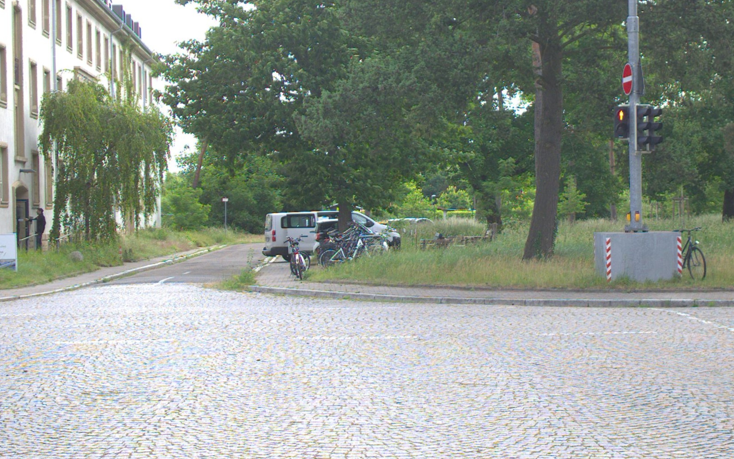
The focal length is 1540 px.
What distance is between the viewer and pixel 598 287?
28728mm

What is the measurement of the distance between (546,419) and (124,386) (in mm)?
4638

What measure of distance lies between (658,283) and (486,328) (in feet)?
29.2

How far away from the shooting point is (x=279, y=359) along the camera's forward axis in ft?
54.7

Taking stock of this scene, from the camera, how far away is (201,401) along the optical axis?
12.9 m

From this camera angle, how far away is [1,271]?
3759 cm

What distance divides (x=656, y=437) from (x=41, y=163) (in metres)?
49.6

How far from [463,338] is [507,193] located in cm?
5046

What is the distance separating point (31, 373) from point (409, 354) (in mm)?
4204

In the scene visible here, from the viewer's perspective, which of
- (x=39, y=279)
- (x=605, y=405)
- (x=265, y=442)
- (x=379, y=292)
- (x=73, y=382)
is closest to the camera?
(x=265, y=442)

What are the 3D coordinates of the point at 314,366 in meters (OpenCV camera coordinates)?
(-0.54, 1.40, 15.89)

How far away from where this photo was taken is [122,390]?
45.6 ft

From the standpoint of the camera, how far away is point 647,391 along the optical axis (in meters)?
13.4

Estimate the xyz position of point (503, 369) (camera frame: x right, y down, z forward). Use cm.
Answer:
(138, 140, 1548)

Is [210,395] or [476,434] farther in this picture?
[210,395]

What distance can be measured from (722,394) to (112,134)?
4758cm

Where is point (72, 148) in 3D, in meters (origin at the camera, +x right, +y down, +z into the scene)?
(-11.17, -3.04, 58.35)

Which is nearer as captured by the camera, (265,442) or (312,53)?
(265,442)

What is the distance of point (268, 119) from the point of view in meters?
48.5

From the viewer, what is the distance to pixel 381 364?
16.1 m

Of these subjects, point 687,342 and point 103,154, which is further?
point 103,154

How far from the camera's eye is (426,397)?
13252 millimetres

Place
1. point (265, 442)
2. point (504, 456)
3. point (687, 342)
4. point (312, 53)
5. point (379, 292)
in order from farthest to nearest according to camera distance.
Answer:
1. point (312, 53)
2. point (379, 292)
3. point (687, 342)
4. point (265, 442)
5. point (504, 456)
